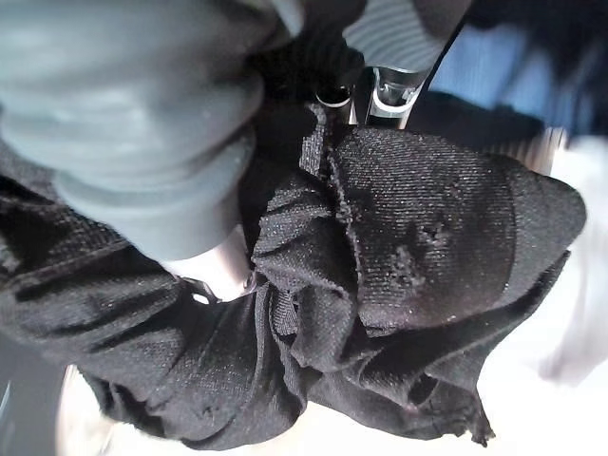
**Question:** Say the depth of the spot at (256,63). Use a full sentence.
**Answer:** The depth at the spot at (256,63) is 67 millimeters.

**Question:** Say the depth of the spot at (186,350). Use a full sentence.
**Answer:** The depth at the spot at (186,350) is 88 millimeters.

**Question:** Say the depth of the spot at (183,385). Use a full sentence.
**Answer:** The depth at the spot at (183,385) is 89 millimeters.

